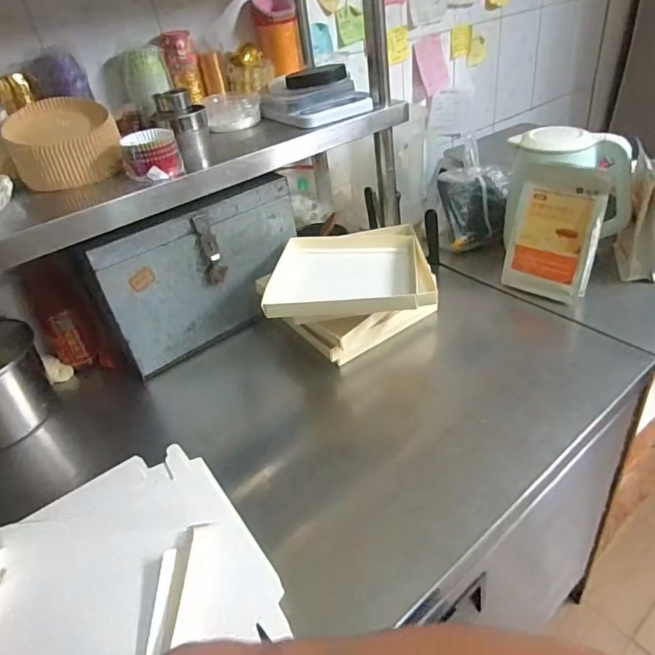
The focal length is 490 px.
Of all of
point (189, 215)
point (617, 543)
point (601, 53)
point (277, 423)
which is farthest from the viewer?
point (601, 53)

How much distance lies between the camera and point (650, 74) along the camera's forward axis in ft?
5.459

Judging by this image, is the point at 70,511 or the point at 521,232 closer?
the point at 70,511

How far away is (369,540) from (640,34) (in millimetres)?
1945

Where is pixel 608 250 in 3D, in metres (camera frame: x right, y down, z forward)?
(0.570, -0.157, 0.988)

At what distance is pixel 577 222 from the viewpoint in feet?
2.684

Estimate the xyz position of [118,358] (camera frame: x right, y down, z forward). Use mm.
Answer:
(-383, 54, 916)

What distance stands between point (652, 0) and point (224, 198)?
5.645 ft

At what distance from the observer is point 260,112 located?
87.3cm

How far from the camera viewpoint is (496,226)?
3.367 ft

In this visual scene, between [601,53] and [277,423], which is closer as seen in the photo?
[277,423]

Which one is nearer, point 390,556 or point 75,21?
point 390,556

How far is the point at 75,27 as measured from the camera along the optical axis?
2.563 ft

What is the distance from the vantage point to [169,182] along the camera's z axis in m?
0.707

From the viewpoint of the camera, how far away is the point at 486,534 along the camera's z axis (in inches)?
22.69

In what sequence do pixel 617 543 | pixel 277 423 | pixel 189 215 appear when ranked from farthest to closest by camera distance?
pixel 617 543
pixel 277 423
pixel 189 215

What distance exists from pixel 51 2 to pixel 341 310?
0.659 m

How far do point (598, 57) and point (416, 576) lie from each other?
1854 millimetres

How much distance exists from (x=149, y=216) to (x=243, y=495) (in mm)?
415

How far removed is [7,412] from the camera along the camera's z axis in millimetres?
755

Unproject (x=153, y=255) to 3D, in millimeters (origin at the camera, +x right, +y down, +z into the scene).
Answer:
(-269, -113, 762)

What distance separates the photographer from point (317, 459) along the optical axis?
2.283 feet

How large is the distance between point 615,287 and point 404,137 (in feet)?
1.669
